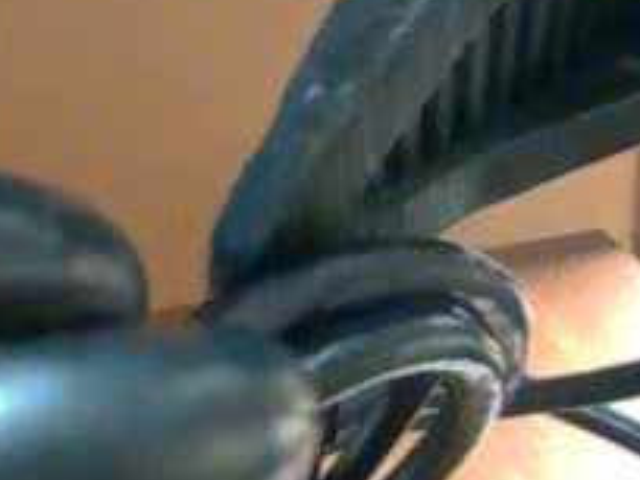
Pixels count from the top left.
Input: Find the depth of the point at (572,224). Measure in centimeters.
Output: 99.6cm from the camera.
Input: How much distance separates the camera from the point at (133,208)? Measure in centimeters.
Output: Approximately 90.8cm.
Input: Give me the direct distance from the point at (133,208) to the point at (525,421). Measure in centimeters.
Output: Estimated: 37.3cm.
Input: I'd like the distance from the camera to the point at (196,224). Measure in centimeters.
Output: Maybe 93.0cm.
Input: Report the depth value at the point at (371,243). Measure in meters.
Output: That's 0.103m.
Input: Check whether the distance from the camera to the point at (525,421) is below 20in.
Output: nope
